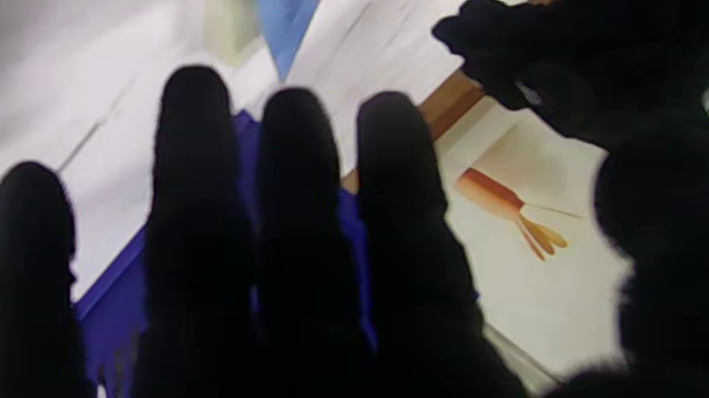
Prompt: How far does the spot at pixel (x=42, y=1) lie from the point of view of this shot?
Response: approximately 12.2cm

Prompt: How far from the camera would you say the spot at pixel (x=7, y=274) is?
Response: approximately 8.9cm

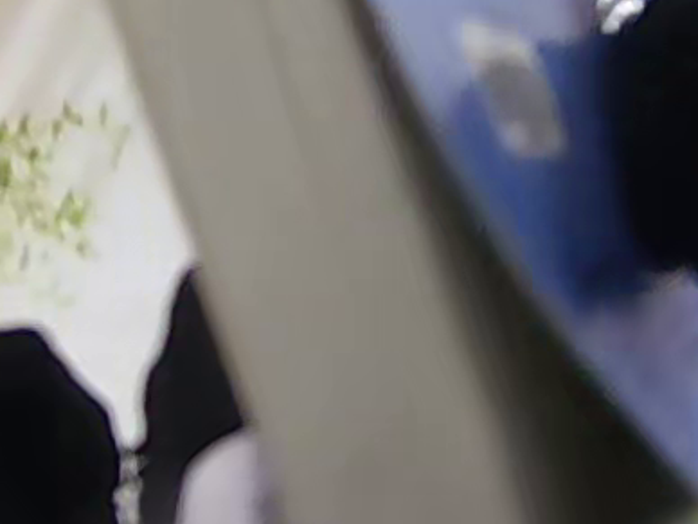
Prompt: How far does the spot at pixel (x=116, y=193) lie from the point of view of this shot?
Response: approximately 51.9cm

Prompt: How far from the camera would you say the spot at pixel (x=324, y=256) is?
Response: approximately 7.2cm

